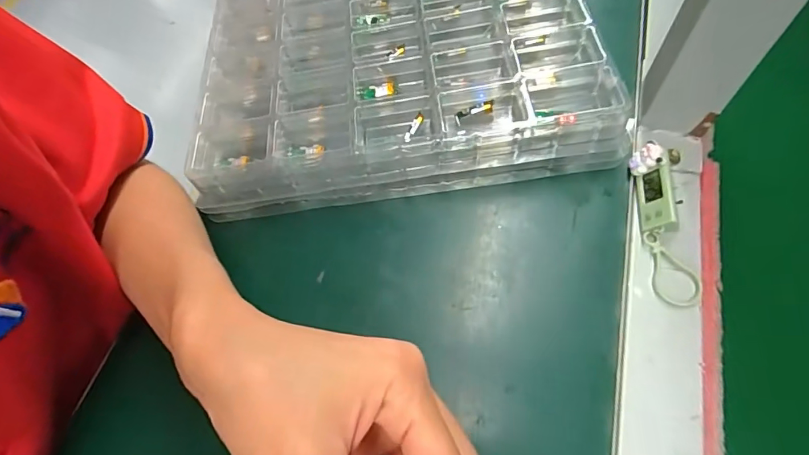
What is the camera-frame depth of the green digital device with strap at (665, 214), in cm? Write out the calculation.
Opposite edges: (650, 140), (678, 308)
Physical size across the line of sight ~ 10.4 cm
Size in pixels = sqrt((678 - 650)**2 + (308 - 140)**2) = 170 px
Focal length ~ 450 px
Distance = focal length * physical size / size in pixels = 450 * 10.4 / 170 = 27.5 cm
